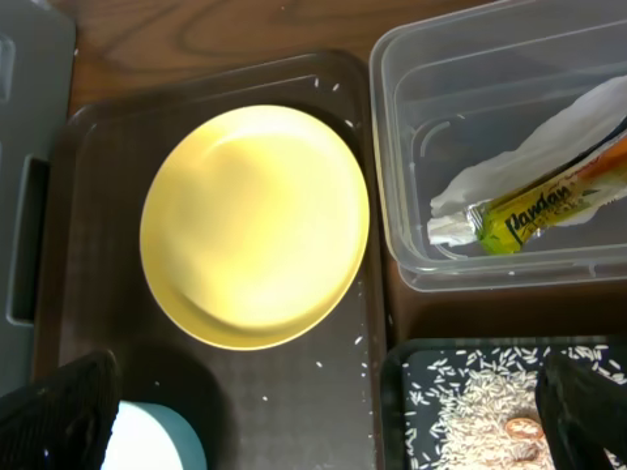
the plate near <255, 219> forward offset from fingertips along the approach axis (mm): 235
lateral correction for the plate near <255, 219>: left
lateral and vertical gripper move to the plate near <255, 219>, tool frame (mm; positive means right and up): -54, -58
